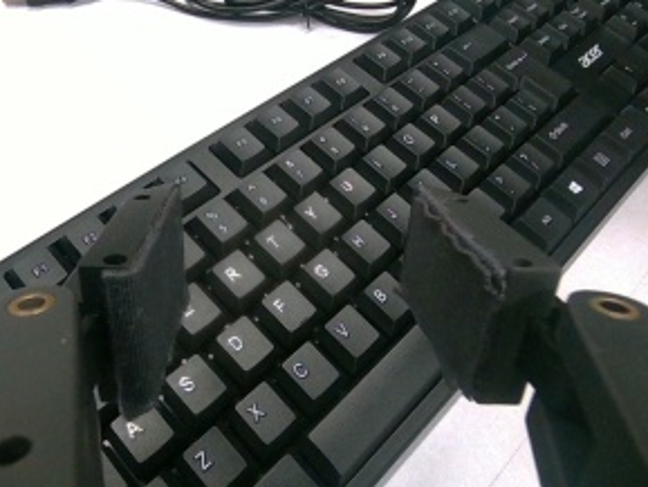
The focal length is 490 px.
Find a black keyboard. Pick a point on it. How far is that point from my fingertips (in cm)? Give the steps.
Where the fingertips would meet: at (284, 248), depth ~ 10.8 cm
Black keyboard: at (514, 102), depth ~ 21.3 cm
Forward = object depth - fingertip depth = 21.3 - 10.8 = 10.5 cm
Right of the fingertips ~ 10.6 cm
Down from the fingertips ~ -6.9 cm
Distance = sqrt(forward**2 + right**2 + down**2) = sqrt(10.5**2 + 10.6**2 + (-6.9)**2) = 16.4 cm
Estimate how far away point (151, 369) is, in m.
0.09
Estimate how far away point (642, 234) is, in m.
0.21
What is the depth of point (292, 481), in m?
0.13
